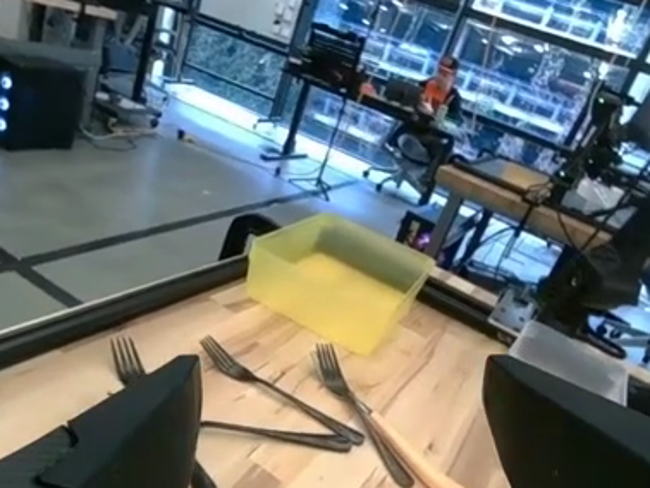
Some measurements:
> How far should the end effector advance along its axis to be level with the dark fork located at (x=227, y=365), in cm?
~37.5 cm
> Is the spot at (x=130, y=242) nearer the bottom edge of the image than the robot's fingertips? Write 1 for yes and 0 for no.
0
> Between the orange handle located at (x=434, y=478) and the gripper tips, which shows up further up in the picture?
the gripper tips
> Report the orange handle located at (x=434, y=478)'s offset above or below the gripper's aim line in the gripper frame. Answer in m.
down by 0.255 m
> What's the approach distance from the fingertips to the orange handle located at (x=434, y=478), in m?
~0.284 m
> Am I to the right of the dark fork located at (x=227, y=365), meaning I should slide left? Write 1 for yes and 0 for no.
1
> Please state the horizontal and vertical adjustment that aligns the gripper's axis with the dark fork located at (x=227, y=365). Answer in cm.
left by 7.3 cm; down by 19.8 cm
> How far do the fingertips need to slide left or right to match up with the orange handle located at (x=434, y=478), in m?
right by 0.106 m
